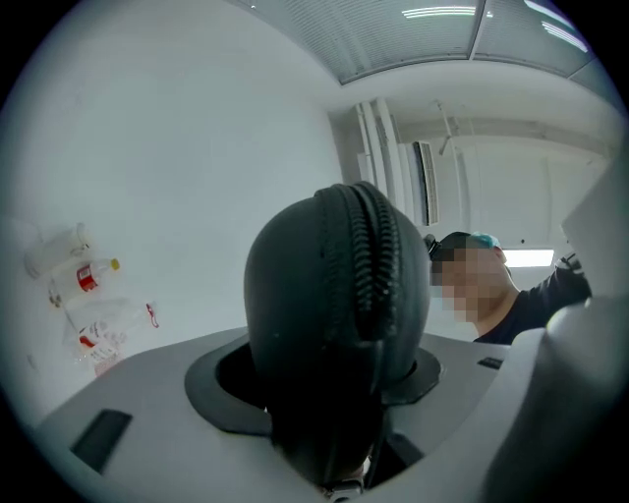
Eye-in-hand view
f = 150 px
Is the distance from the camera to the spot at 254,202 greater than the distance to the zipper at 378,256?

Yes

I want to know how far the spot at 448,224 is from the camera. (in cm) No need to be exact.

152 cm

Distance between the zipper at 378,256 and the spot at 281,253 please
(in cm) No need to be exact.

5 cm

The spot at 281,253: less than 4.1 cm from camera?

No

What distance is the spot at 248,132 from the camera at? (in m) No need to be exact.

0.56 m

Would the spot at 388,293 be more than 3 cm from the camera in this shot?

Yes

